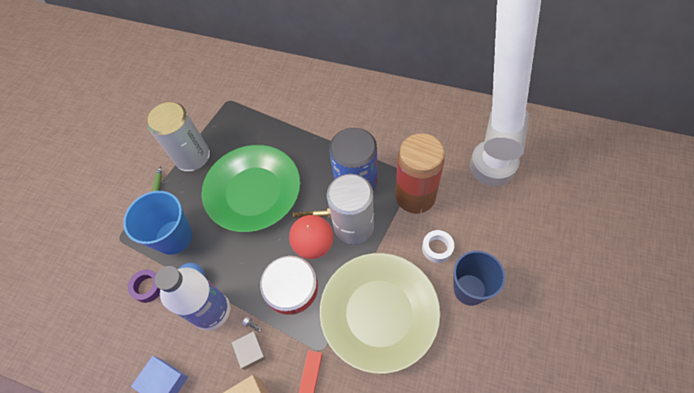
What's the depth of the jar near (x=419, y=173) in this frame? No need to be exact. -> ~0.65 metres
What's the depth of the can near (x=351, y=208) in this frame? No need to be exact. -> ~0.64 metres
What's the depth of the plate near (x=250, y=188) in this frame? No need to be exact. -> ~0.80 metres
What's the depth of pixel (x=513, y=262) in this frame? No need to be exact. -> ~0.72 metres
